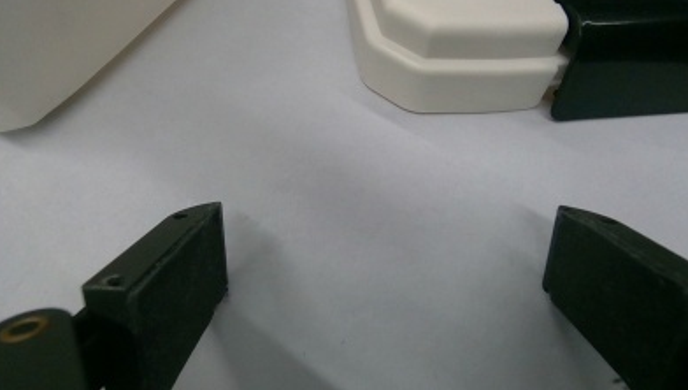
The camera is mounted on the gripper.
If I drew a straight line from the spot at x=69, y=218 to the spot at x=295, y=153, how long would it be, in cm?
6.8
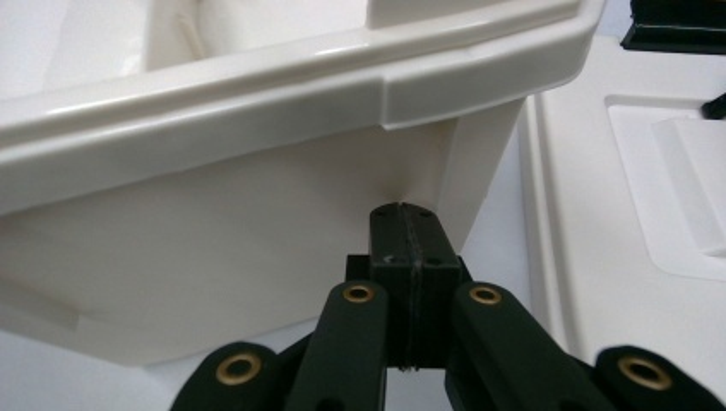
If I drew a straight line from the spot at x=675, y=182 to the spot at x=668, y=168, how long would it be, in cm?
0.9
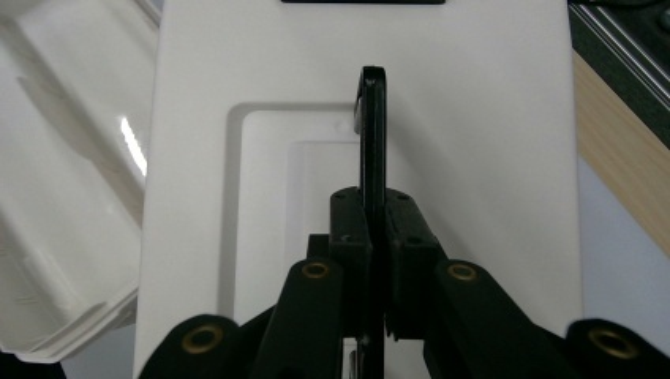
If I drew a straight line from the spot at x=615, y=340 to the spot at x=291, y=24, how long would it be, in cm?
15.8
